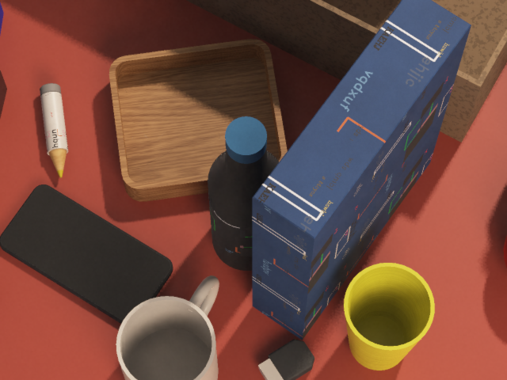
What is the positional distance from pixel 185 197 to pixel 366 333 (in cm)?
19.6

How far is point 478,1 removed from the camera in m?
1.40

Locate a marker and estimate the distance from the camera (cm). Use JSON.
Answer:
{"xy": [54, 125], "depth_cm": 134.3}

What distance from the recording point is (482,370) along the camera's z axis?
1.29 metres

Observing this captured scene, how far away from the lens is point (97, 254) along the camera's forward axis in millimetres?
1314

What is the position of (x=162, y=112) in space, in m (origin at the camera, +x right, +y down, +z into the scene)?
(-0.080, -0.068, 1.364)

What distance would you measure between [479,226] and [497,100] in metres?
0.12

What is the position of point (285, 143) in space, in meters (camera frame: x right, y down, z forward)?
(0.027, -0.040, 1.324)

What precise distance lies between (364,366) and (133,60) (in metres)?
0.33

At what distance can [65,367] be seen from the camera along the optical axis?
128.8 centimetres

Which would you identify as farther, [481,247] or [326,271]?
[481,247]

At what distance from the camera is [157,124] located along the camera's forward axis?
1360mm

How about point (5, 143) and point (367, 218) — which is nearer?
point (367, 218)

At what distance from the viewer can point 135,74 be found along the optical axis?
1377 mm

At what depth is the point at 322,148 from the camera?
41.88 inches

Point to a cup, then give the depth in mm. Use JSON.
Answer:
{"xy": [386, 313], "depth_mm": 1293}

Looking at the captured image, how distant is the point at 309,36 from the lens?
1.33 meters

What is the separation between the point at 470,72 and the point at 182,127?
26.0 centimetres

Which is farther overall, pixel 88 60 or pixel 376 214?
pixel 88 60
